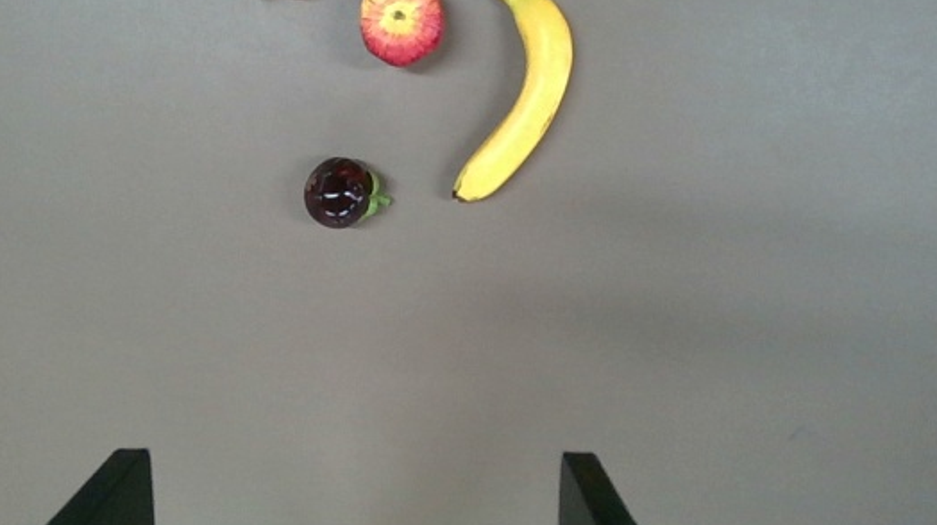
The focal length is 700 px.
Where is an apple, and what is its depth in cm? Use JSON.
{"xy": [403, 22], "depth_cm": 54.7}
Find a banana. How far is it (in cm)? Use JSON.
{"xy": [523, 95], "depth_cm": 58.1}
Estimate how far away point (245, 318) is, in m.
0.675
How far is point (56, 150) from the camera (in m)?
0.653
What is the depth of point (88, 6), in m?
0.622
